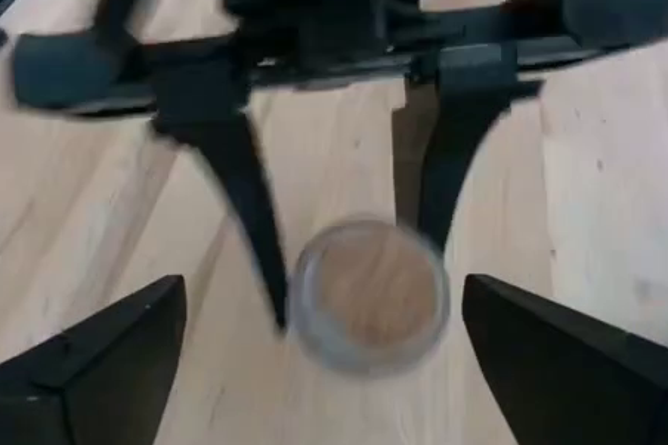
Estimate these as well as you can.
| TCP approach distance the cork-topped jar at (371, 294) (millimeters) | 6 |
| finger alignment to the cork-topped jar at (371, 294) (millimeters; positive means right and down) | (12, 4) |
